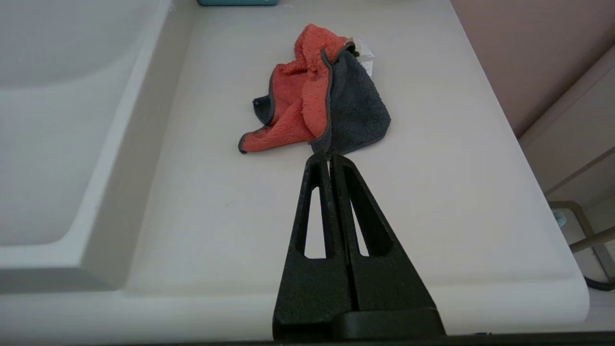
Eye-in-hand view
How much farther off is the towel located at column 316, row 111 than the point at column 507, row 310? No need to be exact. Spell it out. Seven centimetres
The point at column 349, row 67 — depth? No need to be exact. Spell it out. Thirty-four centimetres
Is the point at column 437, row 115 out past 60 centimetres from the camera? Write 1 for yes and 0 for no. 0
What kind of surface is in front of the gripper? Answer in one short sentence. It is a smooth white countertop with a rounded front edge.
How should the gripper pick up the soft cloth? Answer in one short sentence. Pinch a raised fold of the fabric between the fingers and lift it gently.
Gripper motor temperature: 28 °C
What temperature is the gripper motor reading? 28 °C
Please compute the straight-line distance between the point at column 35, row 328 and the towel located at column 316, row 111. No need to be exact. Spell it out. Thirty centimetres
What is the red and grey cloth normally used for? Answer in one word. Cleaning
